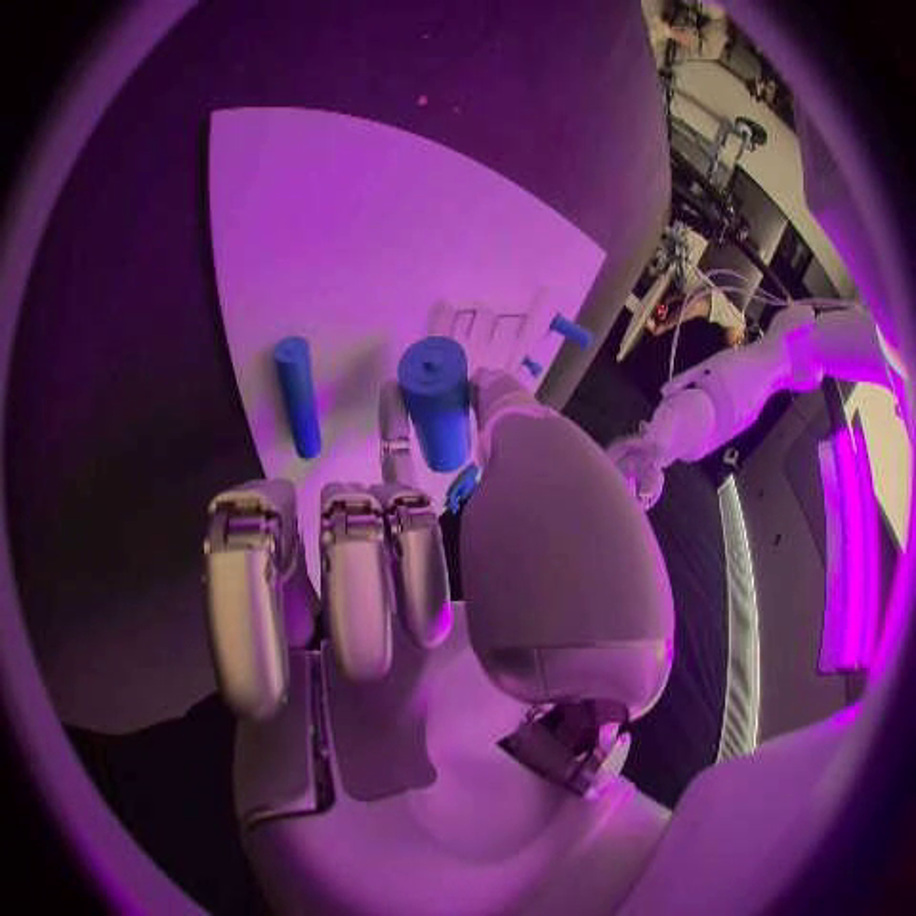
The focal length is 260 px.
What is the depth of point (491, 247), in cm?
13.2
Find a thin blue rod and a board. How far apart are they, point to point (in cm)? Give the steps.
Thin blue rod: at (296, 395), depth ≈ 8.9 cm
Board: at (344, 229), depth ≈ 7.6 cm
Offset in the image plane ≈ 5.2 cm
Depth offset = 8.9 - 7.6 = 1.3 cm
Distance = √(offset in the image plane² + depth offset²) = √(5.2² + 1.3²) = 5.4 cm
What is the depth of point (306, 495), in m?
0.148
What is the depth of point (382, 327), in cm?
11.8
